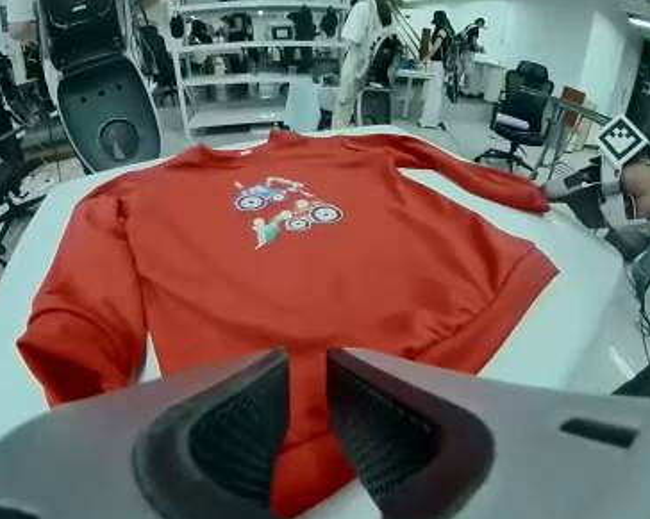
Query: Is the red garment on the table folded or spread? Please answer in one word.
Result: Spread
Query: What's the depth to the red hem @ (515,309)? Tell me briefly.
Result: 8.5 inches.
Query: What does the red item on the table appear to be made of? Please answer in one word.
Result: Fabric
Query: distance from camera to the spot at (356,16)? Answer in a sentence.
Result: It's about 55.8 inches away.
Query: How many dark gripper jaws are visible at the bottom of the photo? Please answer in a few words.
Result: Two gripper jaws
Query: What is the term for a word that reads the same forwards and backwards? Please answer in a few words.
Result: A palindrome
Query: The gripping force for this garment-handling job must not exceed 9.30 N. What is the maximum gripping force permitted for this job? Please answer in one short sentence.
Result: The maximum permitted gripping force is 9.30 N.
